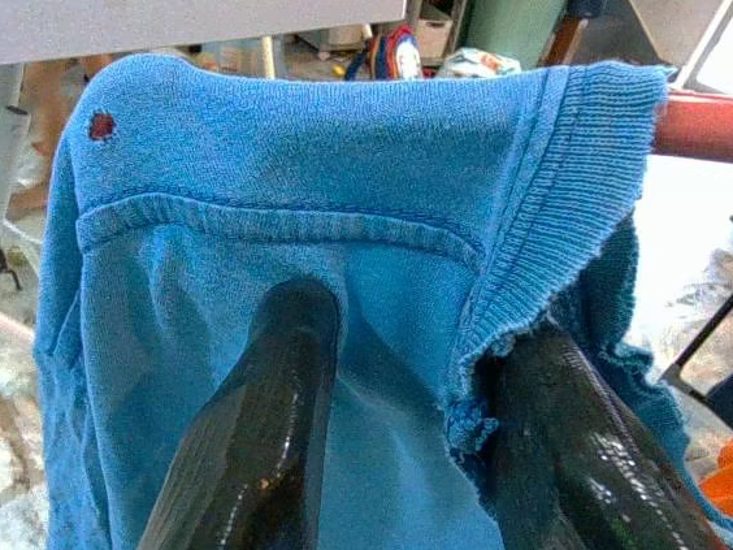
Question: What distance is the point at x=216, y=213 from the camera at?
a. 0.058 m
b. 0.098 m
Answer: b

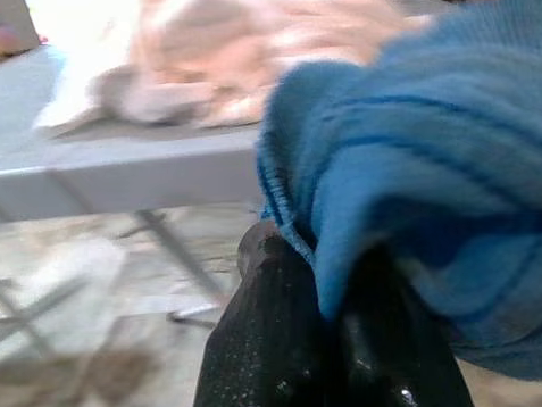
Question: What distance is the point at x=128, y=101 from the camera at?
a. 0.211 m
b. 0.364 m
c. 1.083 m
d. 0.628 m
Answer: b

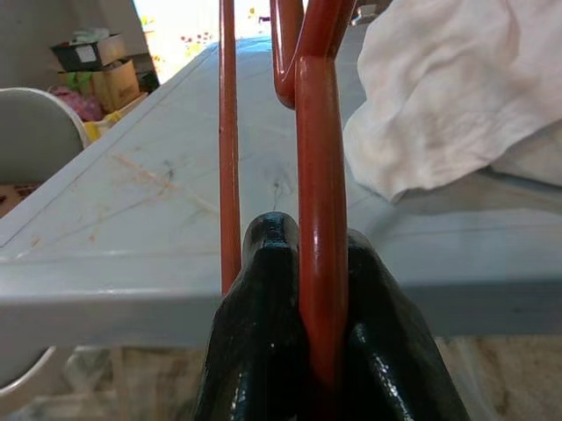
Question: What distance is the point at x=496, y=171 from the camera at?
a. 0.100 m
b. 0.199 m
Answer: b

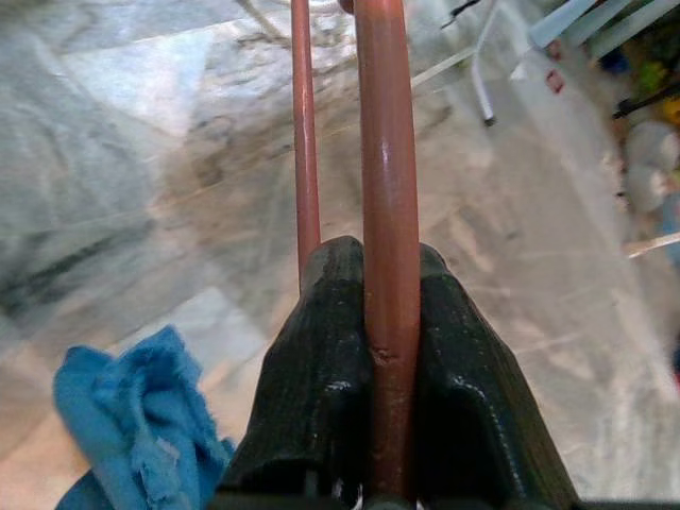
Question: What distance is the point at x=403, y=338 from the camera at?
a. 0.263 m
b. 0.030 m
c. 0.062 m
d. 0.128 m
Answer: c

